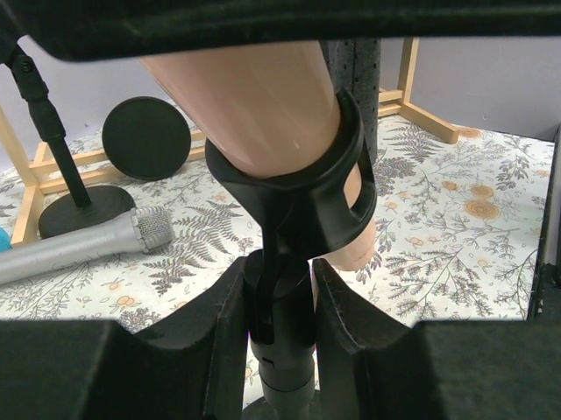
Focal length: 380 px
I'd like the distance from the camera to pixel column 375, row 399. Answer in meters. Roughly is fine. around 0.05 meters
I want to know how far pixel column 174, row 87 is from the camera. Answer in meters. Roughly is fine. around 0.07 meters
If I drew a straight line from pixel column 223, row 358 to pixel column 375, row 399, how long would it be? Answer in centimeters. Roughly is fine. around 3 centimeters
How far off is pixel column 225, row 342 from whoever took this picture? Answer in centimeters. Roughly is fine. around 7 centimeters
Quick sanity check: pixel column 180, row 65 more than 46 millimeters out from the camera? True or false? true
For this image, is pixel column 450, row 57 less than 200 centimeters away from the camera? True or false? true
